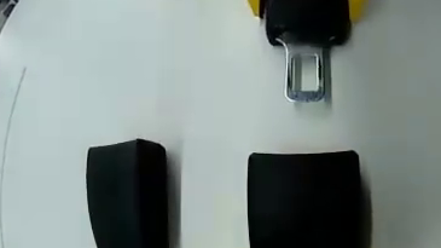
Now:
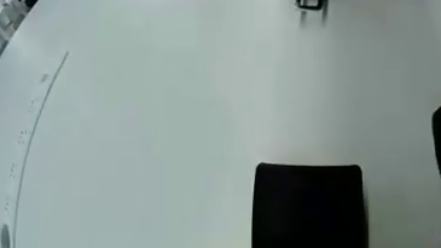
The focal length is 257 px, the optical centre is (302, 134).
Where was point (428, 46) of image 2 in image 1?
out of view
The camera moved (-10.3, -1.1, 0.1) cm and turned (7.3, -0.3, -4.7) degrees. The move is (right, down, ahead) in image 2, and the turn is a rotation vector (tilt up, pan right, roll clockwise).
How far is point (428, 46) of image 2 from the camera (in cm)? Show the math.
Match in image 1: out of view, so can't triangulate
Depth by eye ≈ 18.3 cm
